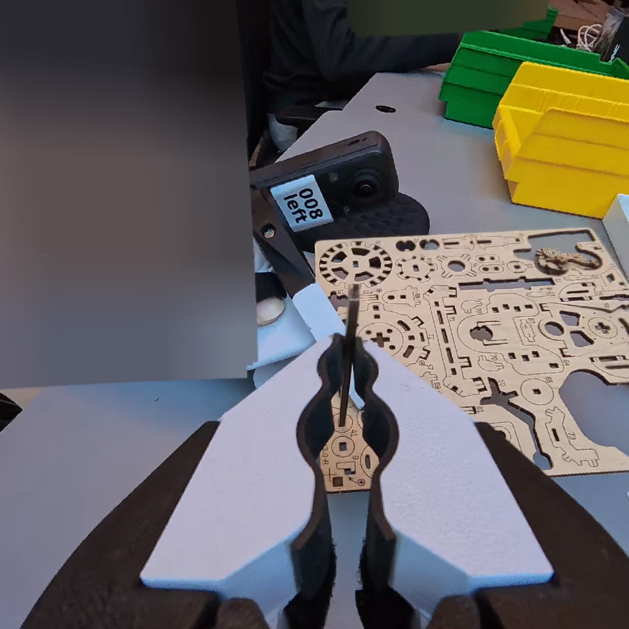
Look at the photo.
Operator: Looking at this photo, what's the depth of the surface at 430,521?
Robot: ~2.6 inches
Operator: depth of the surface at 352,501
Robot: ~8.3 inches
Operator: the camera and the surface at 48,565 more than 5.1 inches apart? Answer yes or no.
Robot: Yes
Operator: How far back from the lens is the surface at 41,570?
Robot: ~7.3 inches
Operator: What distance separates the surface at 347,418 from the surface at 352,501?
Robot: ~1.9 inches
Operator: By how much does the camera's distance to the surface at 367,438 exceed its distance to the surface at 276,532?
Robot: ~1.5 inches
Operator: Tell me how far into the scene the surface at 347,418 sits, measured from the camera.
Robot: ~9.4 inches
